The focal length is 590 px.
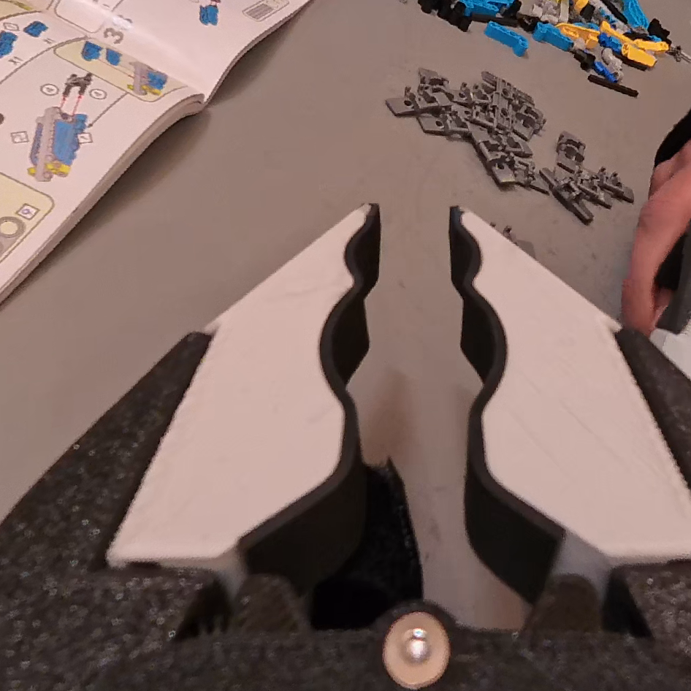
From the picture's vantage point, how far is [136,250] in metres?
0.203

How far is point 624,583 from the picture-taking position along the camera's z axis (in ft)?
0.205

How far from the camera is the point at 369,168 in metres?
0.264

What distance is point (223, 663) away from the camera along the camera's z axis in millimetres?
56

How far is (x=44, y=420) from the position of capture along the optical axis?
0.169m

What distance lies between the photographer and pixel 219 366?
9.2 cm

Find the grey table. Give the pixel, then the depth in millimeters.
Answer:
(254, 250), 218 millimeters

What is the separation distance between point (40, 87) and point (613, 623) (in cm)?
22.2

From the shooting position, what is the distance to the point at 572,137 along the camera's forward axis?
0.334m

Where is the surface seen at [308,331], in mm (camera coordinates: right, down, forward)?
(-5, -3, 96)

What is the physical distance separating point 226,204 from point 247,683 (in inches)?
7.57

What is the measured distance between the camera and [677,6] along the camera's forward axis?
595 millimetres

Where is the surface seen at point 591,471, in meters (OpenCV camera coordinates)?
(0.031, 0.015, 0.071)
